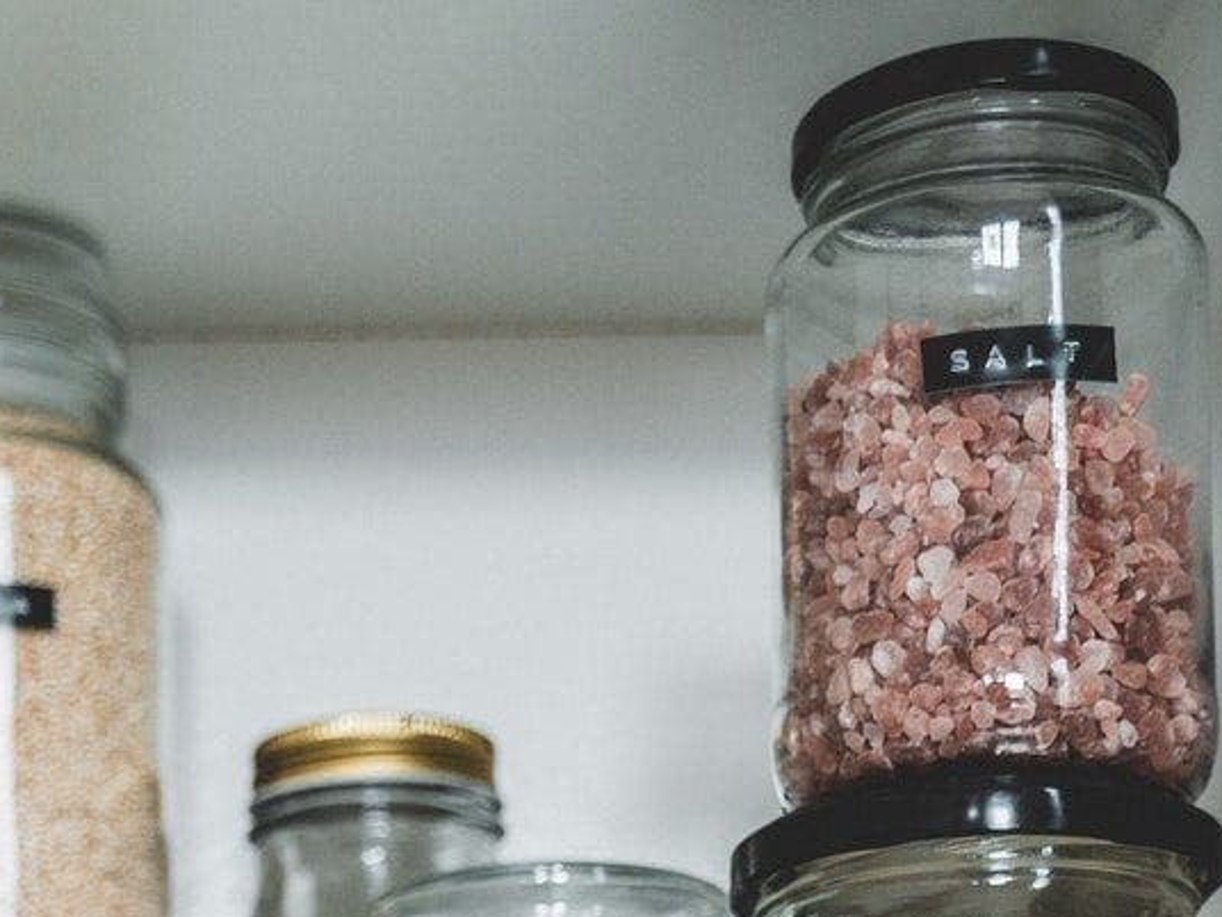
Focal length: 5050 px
100 millimetres: is the tall glass jar with pink salt at column 995, row 425 wider than that? (Y/N) N
Next: overall length of the tall glass jar with pink salt at column 995, row 425. (in mm) No need to be exact. Just the number. 146
depth of the tall glass jar with pink salt at column 995, row 425
(in mm) No need to be exact. Just the number. 1014
